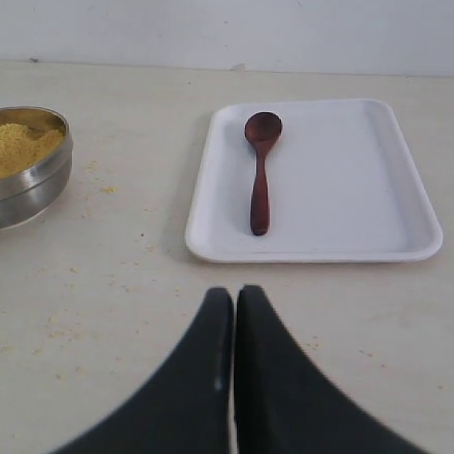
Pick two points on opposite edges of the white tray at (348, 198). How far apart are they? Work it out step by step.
Real span: about 19.7 cm
Opposite edges: (197, 182), (420, 179)
Span in pixels = sqrt((420 - 197)^2 + (182 - 179)^2) = 223 px
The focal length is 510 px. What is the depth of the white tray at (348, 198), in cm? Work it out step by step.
Depth = focal length * real span / span in pixels = 510 * 19.7 / 223 = 45.1 cm
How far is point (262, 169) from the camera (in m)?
0.475
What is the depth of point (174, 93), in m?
0.651
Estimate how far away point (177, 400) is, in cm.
7.2
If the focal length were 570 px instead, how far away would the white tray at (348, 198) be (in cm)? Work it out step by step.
Depth = focal length * real span / span in pixels = 570 * 19.7 / 223 = 50.4 cm
